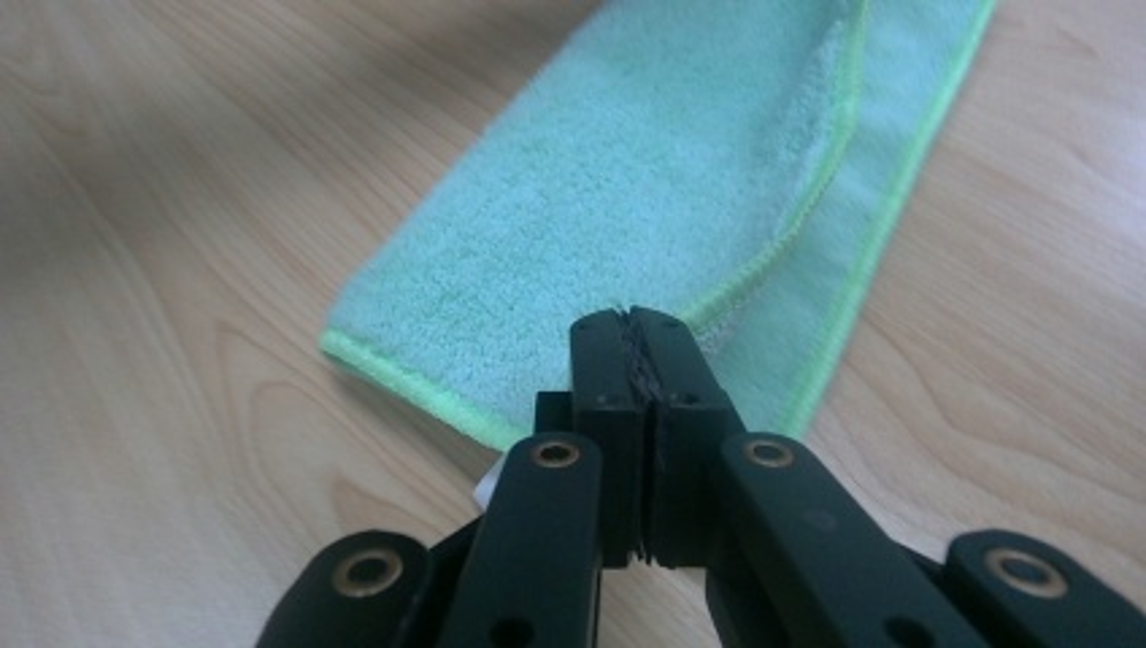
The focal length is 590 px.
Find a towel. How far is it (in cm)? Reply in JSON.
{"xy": [682, 182], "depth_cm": 19.7}
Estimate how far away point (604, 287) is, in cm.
17.9
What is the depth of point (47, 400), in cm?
18.0
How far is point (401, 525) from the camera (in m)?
0.15
